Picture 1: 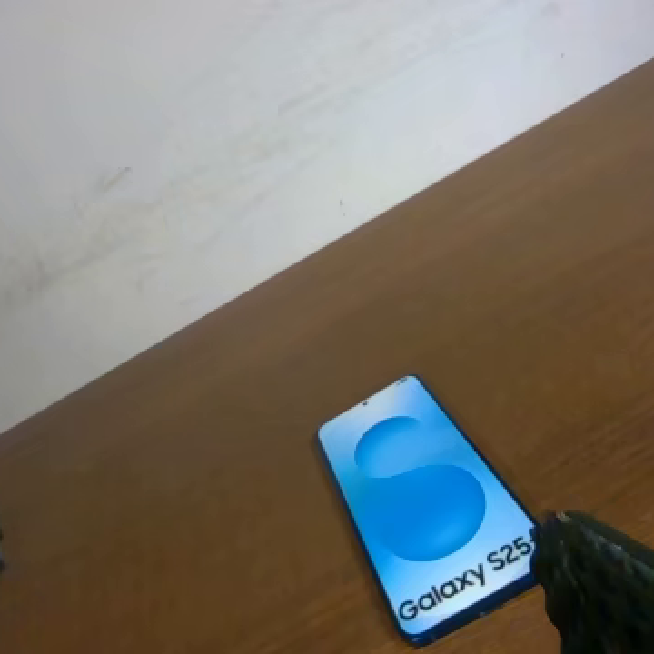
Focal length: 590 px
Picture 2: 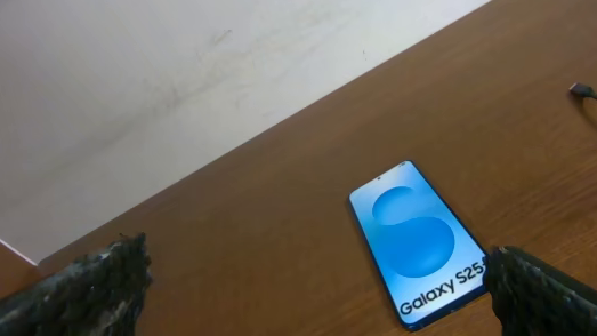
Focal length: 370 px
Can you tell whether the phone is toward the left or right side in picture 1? right
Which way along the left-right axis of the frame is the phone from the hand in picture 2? right
